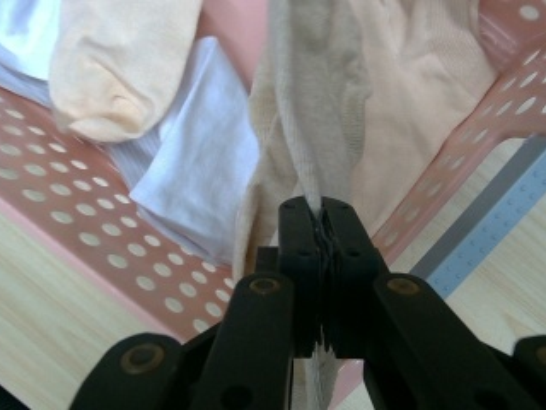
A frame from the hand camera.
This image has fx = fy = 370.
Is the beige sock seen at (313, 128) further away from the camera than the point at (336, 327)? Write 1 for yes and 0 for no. 1
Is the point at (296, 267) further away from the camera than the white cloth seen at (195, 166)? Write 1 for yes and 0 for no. 0
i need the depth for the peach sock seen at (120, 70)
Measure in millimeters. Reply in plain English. The camera sees the peach sock seen at (120, 70) at a depth of 186 millimeters.
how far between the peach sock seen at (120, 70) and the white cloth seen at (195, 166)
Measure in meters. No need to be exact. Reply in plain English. Measured point to point, the peach sock seen at (120, 70) and the white cloth seen at (195, 166) are 0.06 meters apart.
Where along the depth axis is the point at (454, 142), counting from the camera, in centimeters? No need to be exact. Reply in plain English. The point at (454, 142) sits 18 centimeters from the camera.
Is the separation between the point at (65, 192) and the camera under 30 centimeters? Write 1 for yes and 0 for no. 1
